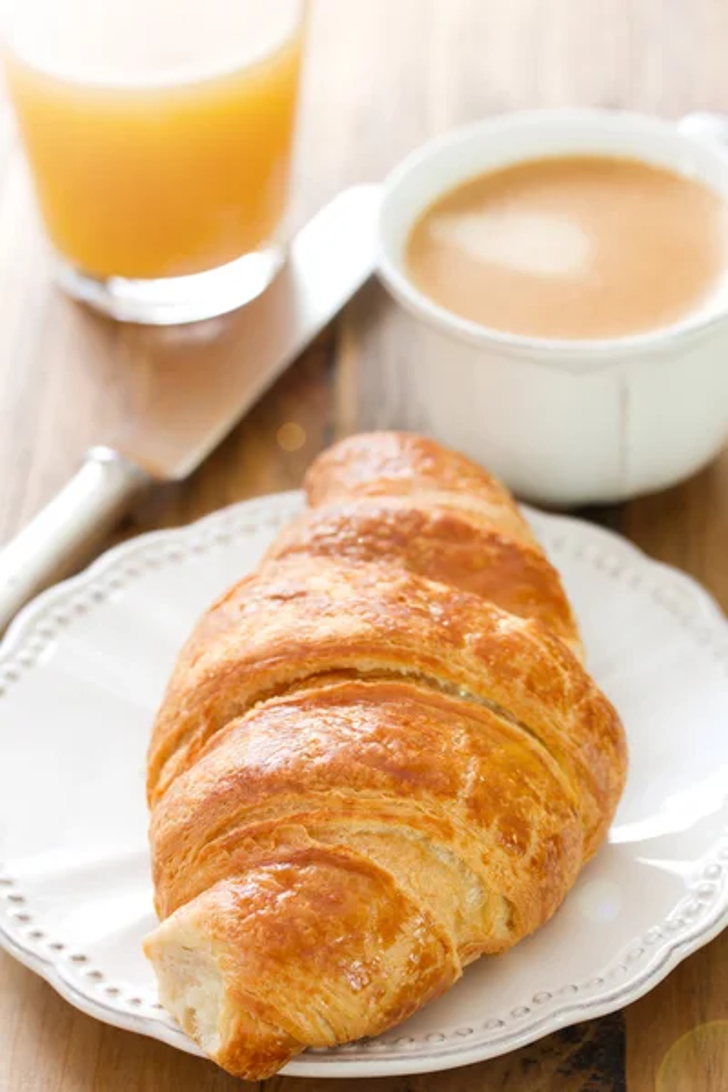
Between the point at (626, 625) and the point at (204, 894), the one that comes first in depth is the point at (204, 894).
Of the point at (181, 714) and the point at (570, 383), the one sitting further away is the point at (570, 383).
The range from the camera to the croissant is 491 mm.
